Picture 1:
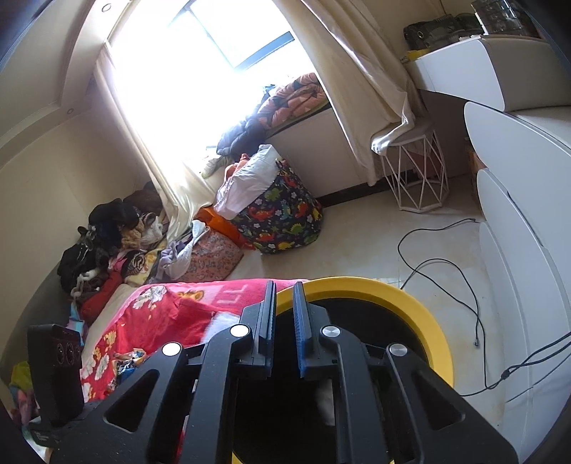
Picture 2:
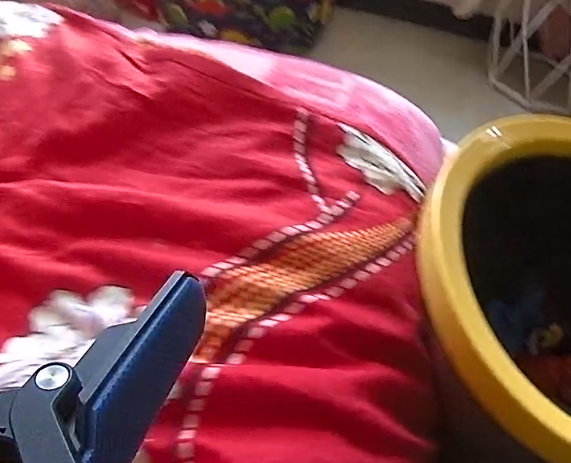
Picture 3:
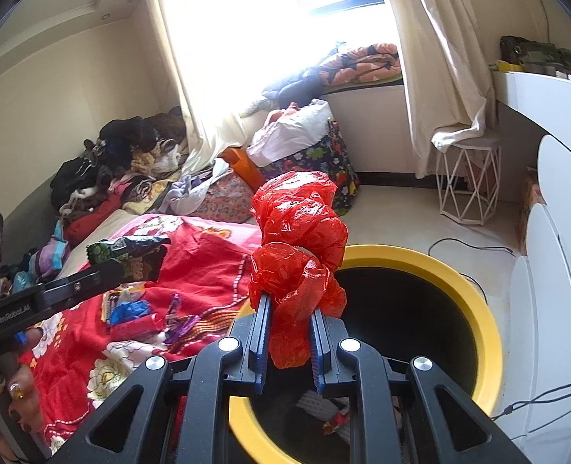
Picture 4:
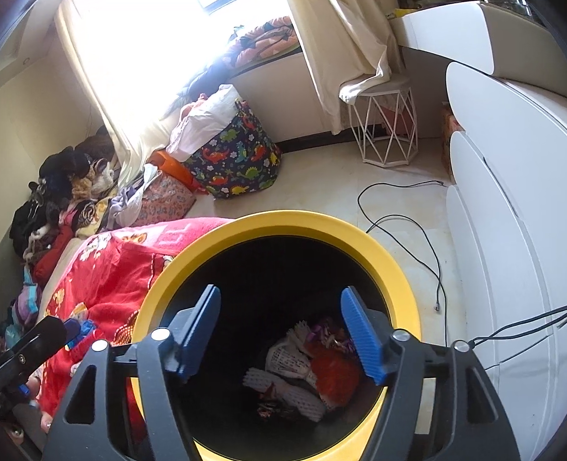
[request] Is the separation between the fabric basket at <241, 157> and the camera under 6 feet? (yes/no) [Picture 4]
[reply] yes
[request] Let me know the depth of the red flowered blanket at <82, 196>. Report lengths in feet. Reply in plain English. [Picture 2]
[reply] I'd estimate 0.9 feet.
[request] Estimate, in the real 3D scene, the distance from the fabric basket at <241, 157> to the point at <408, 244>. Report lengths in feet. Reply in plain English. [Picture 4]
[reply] 3.0 feet
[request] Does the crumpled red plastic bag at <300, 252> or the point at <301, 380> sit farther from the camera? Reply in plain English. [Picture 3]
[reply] The more distant is the point at <301, 380>.
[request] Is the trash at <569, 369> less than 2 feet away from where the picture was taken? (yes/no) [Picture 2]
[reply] yes
